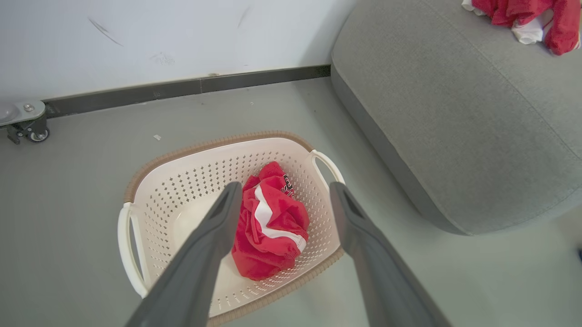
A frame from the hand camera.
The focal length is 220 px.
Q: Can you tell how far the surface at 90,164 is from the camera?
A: ~418 mm
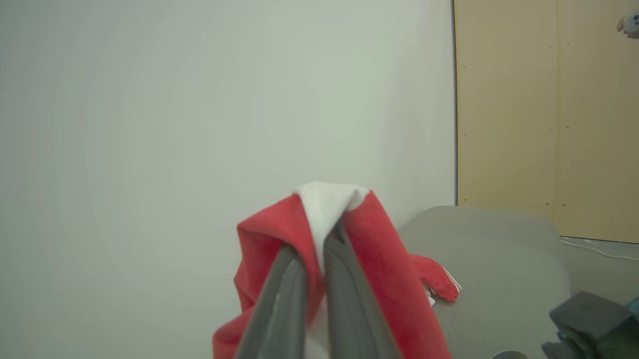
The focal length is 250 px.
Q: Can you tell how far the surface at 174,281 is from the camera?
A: ~447 mm
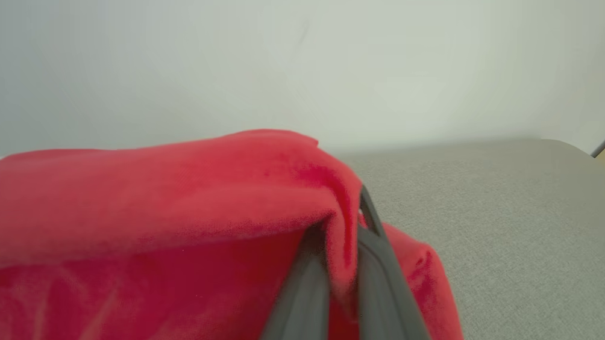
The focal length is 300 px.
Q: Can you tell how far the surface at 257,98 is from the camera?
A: ~343 mm
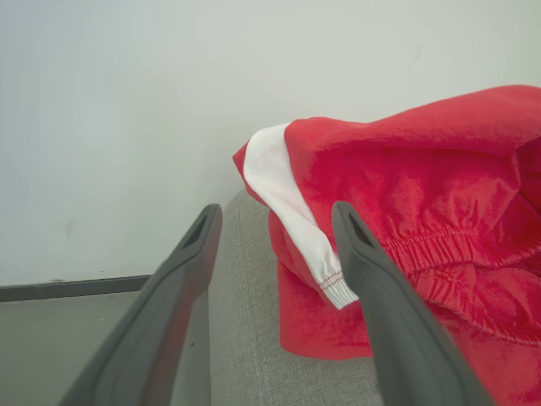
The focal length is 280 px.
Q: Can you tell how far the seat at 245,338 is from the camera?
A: ~206 mm
